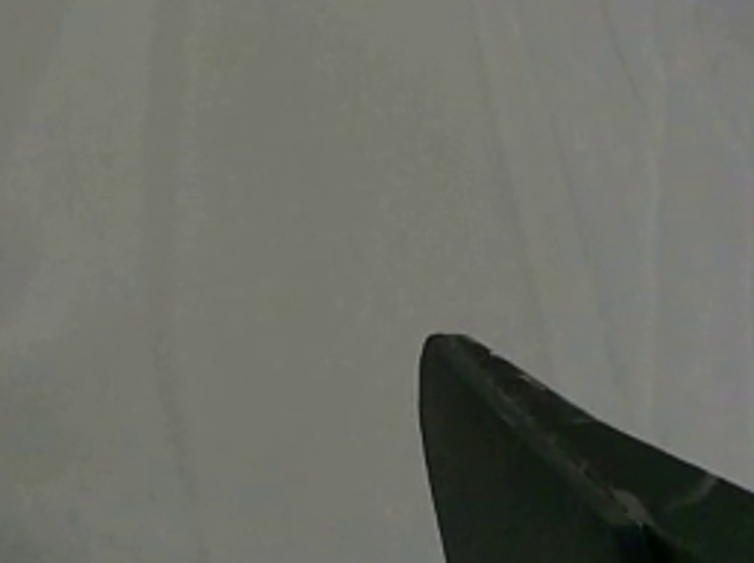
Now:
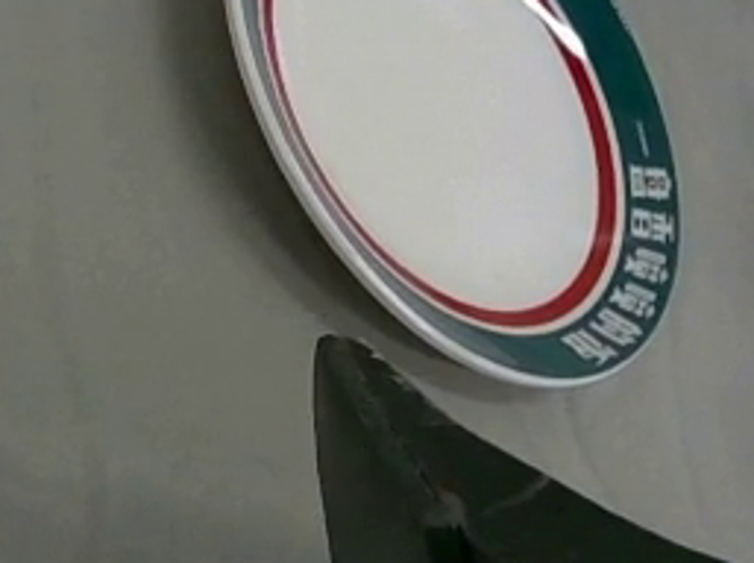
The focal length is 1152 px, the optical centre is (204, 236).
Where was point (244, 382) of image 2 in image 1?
[340, 469]
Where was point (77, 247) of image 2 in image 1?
[187, 333]
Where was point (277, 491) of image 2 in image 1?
out of view
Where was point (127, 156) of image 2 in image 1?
[236, 247]
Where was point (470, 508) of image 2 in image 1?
on the gripper
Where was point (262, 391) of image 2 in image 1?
[357, 479]
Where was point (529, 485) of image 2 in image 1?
on the gripper
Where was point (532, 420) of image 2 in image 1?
hidden
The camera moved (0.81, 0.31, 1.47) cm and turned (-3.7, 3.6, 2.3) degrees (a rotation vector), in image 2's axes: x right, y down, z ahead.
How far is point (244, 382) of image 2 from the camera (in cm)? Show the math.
Match in image 1: (340, 469)
Lens distortion: small
Corrected for the turn = (340, 469) rotated by (3.7, -3.6, -2.3) degrees = (274, 387)
Parallax in x = 274 - 244 = 30 px
Pixels from centre = 274 - 204 = 70 px
Depth = (focal length * move right - pixels from centre * move ahead) / parallax = (1152 * 0.81 - 70 * 1.47) / 30 = (933.12 - 102.9) / 30 = 830.22 / 30 = 27.7 cm
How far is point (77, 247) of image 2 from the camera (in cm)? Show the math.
Match in image 1: (187, 333)
Lens distortion: small
Corrected for the turn = (187, 333) rotated by (3.7, -3.6, -2.3) degrees = (117, 261)
Parallax in x = 117 - 77 = 40 px
Pixels from centre = 117 - 204 = -87 px
Depth = (focal length * move right - pixels from centre * move ahead) / parallax = (1152 * 0.81 - (-87) * 1.47) / 40 = (933.12 - (-127.89)) / 40 = 1061.01 / 40 = 26.5 cm
